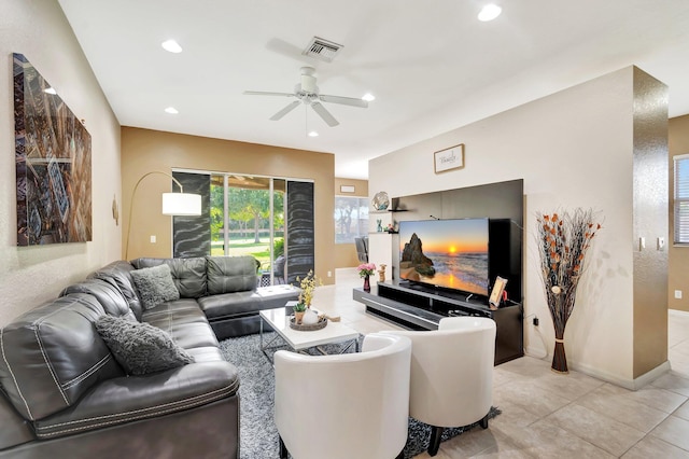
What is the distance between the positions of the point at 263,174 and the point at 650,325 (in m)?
5.68

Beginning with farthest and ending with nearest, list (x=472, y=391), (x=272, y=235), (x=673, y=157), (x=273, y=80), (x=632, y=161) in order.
(x=272, y=235) → (x=673, y=157) → (x=273, y=80) → (x=632, y=161) → (x=472, y=391)

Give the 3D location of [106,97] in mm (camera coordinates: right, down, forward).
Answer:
(-2848, -1575, 3641)

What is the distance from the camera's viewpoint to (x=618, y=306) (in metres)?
2.60

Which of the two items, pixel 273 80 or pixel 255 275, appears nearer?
pixel 273 80

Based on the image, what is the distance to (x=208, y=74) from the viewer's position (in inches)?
123

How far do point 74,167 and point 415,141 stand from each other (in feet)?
15.6

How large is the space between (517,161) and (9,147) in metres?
4.04

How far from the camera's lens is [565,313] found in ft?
9.07

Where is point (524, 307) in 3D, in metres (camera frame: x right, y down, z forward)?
(1.93, 0.84, 3.27)

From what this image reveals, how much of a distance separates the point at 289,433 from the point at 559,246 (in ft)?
9.07

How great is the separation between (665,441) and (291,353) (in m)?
2.37

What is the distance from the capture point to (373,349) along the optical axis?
1703 millimetres

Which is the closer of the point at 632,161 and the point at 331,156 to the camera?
the point at 632,161

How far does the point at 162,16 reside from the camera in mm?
2254

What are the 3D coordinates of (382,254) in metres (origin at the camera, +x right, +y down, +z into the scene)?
(0.69, 0.46, 5.52)

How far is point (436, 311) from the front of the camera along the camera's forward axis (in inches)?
139

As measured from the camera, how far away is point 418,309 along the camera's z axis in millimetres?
3621

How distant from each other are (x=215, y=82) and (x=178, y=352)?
283cm

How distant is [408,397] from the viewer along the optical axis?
5.33ft

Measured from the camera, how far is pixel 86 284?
2061 mm

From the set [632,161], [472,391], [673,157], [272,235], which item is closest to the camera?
[472,391]

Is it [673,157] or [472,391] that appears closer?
[472,391]
